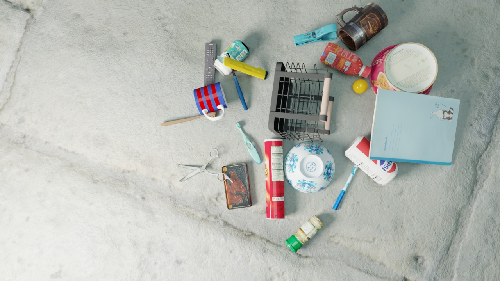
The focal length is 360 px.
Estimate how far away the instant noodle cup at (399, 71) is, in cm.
96.2
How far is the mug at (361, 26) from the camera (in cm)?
97.7
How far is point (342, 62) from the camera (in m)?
0.95
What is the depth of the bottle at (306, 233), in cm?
96.3
